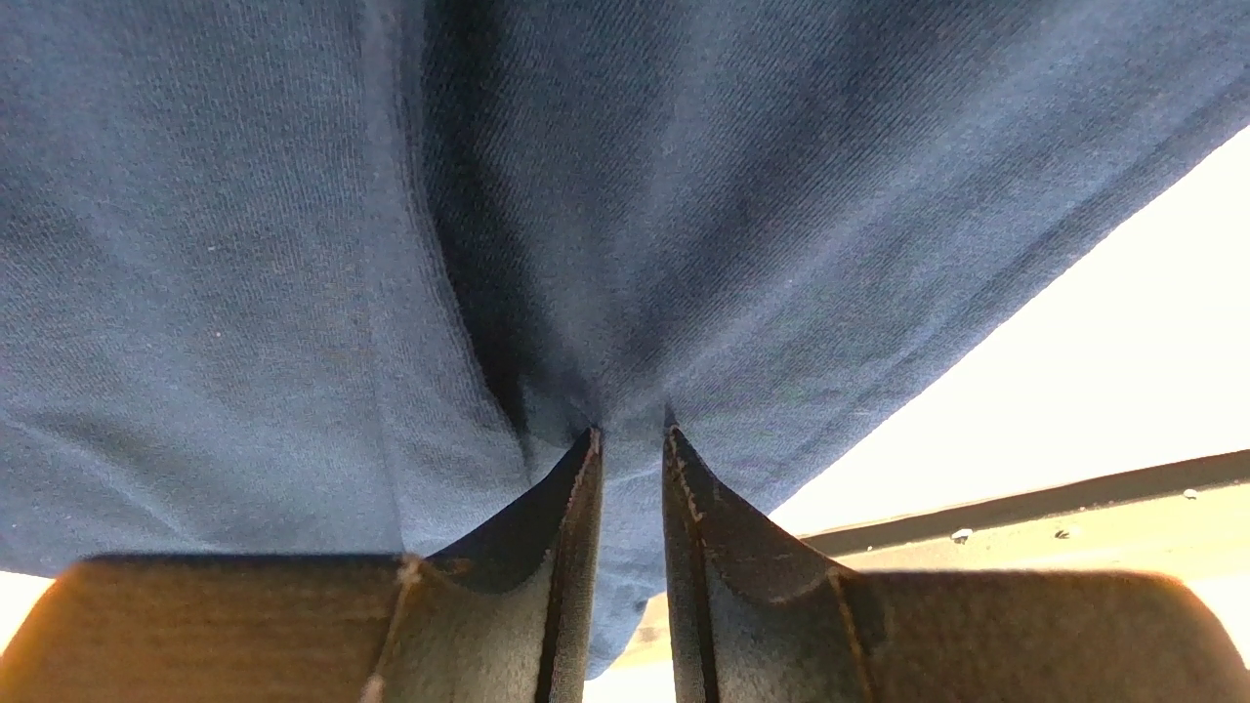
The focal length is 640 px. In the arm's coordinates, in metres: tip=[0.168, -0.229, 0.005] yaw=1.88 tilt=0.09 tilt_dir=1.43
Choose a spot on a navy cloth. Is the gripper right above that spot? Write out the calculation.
Navy cloth: at (414, 232)
Going straight down, the gripper lands at: (630, 437)
Gap right in the picture ≈ -0.034 m
Gap up in the picture ≈ 0.060 m
Picture right, in the arm's axes = (cos(yaw), sin(yaw)) = (cos(1.88), sin(1.88)) = (-0.304, 0.953)
Picture up, in the arm's axes = (-sin(yaw), cos(yaw)) = (-0.953, -0.304)
Move = gap right · picture right + gap up · picture up = -0.034 · (-0.304, 0.953) + 0.060 · (-0.953, -0.304) = (-0.047, -0.051) m
Goal = tip + move = (0.168, -0.229) + (-0.047, -0.051) = (0.121, -0.280) m
Distance to move = √((-0.047)² + (-0.051)²) = 0.069 m
Lined up (within 0.02 m)? 0.069 ≥ 0.02, so no
